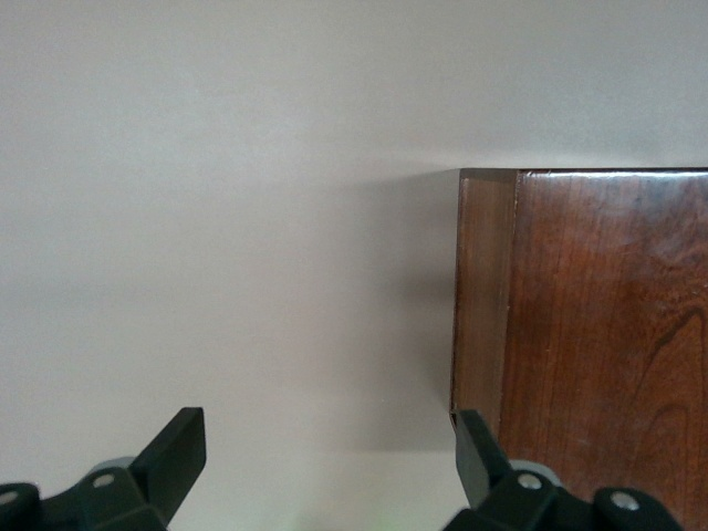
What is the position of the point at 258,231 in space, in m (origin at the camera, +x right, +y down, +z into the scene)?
(-0.132, -0.051, 0.571)

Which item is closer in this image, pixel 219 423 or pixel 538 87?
pixel 538 87

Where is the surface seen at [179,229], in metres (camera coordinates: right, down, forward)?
(-0.238, -0.054, 0.572)

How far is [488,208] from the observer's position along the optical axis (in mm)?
424

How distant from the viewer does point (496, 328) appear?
0.397 meters

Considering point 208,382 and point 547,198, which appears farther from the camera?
point 208,382

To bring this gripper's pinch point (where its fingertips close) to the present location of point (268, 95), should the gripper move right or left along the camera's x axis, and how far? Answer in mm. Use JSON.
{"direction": "left", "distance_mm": 101}

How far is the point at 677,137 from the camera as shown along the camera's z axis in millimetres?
532

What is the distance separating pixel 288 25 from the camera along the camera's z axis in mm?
514

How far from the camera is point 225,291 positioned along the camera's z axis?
0.590m

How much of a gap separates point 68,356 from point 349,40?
58.3 cm

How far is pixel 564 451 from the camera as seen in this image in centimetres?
39.0

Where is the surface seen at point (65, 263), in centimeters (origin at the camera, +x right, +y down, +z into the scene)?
(-40.2, -0.9, 58.5)

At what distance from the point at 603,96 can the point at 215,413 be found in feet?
2.214

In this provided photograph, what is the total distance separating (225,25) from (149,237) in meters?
0.285

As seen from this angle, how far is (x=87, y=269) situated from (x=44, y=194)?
11.1cm

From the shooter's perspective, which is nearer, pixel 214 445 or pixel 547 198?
pixel 547 198

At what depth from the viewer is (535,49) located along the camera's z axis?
514 mm

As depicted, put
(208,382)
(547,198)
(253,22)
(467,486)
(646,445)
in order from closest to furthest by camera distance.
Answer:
(467,486) → (547,198) → (646,445) → (253,22) → (208,382)

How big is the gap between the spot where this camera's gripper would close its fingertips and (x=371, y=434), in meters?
0.503

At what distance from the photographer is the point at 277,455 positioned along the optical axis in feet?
2.113

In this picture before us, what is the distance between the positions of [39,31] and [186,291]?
0.362m

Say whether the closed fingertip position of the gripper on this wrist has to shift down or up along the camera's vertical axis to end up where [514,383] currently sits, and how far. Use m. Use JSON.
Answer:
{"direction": "down", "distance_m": 0.037}

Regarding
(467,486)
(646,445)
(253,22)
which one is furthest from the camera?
(253,22)

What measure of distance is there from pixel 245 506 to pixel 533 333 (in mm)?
543

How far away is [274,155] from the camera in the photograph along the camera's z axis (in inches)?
21.57

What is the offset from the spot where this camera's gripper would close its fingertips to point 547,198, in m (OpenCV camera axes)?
(0.161, -0.119, 0.176)
